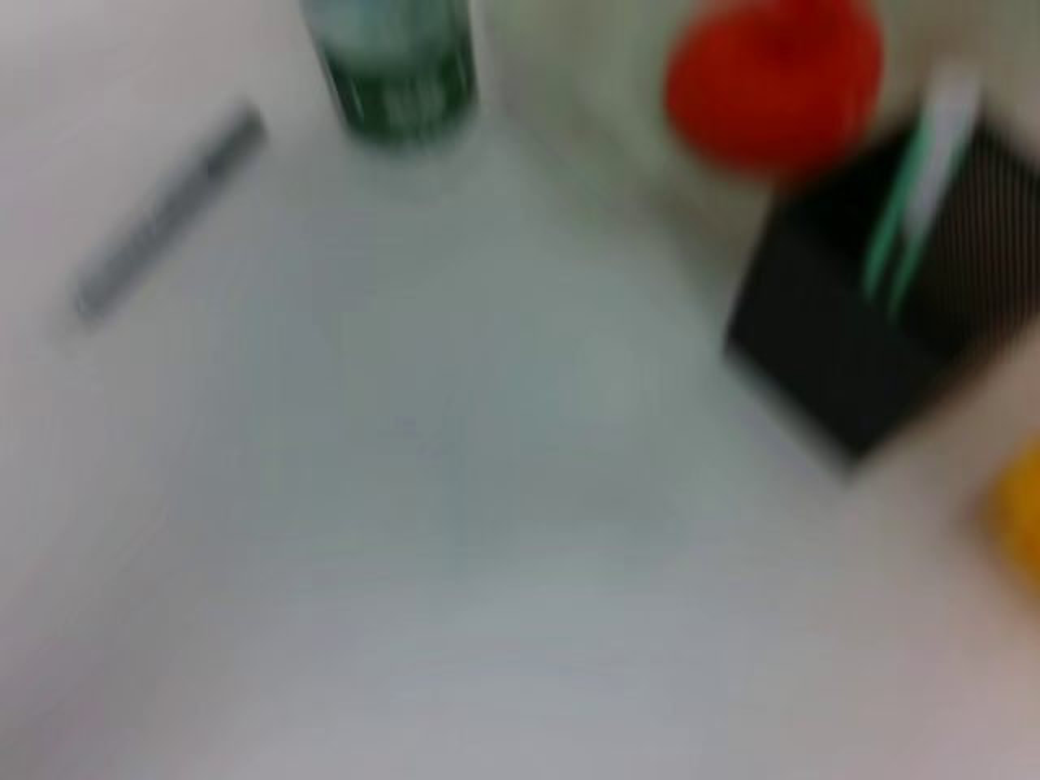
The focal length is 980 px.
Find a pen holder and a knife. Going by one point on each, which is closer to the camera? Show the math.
Pen holder: at (878, 316), depth ≈ 27.7 cm
Knife: at (169, 213), depth ≈ 39.1 cm
Compare the depths: 27.7 < 39.1
Closer to the camera: pen holder
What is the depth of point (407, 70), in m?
0.355
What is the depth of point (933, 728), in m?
0.311
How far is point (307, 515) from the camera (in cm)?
34.5
